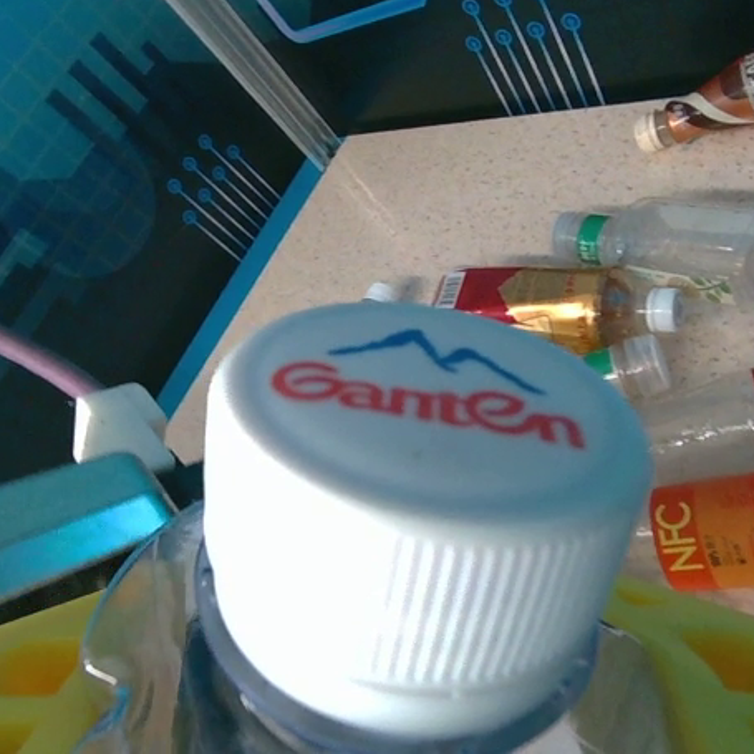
(1) From the camera's view, does putting your hand on the right side of the blue-topped white cap near x=428, y=479 and pushing move the blue-topped white cap near x=428, y=479 toward the bottle near x=723, y=252?
Solution: No.
(2) In this photo, which way should my eyes move to go from the bottle near x=723, y=252 to the blue-topped white cap near x=428, y=479, right or left?
Solution: Left.
